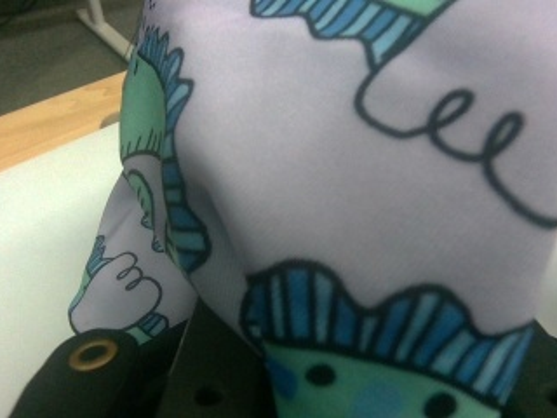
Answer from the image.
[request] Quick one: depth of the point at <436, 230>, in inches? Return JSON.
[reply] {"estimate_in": 2.0}
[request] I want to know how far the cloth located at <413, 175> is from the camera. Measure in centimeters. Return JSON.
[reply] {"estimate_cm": 5.2}
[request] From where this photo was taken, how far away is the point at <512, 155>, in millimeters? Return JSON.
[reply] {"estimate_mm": 48}
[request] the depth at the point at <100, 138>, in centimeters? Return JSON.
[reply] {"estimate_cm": 35.7}
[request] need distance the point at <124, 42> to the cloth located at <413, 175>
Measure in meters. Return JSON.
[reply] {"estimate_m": 1.745}
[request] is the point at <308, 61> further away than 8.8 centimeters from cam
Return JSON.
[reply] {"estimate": false}
